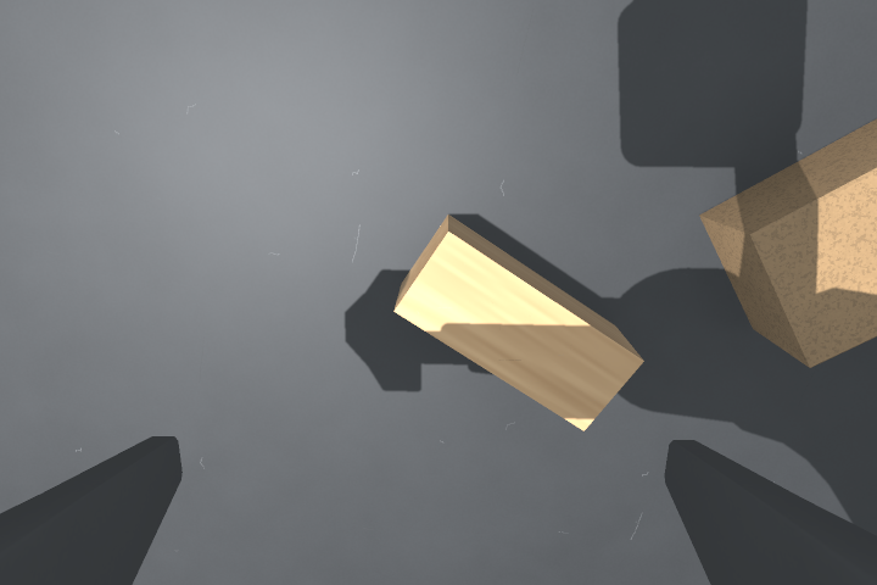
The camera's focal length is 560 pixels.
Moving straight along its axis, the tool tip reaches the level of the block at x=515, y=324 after 5.2 centimetres.
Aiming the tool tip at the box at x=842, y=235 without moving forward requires 11.1 centimetres right and 3.8 centimetres up.
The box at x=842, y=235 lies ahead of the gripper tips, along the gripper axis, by 4.5 centimetres.
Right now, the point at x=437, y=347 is 8.3 centimetres from the gripper tips.
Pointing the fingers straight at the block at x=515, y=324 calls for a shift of 2.6 centimetres right and 1.0 centimetres up.
